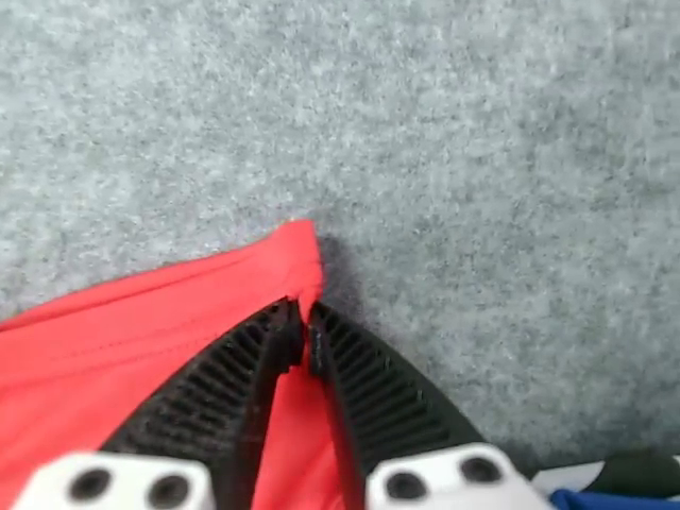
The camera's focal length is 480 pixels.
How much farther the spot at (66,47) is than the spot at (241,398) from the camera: four centimetres.
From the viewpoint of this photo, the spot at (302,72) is thirteen centimetres away.
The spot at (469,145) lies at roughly thirteen centimetres from the camera.
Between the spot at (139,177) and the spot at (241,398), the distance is seven centimetres.
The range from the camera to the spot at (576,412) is fourteen centimetres.
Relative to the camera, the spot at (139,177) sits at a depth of thirteen centimetres.
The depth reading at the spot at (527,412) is fourteen centimetres.
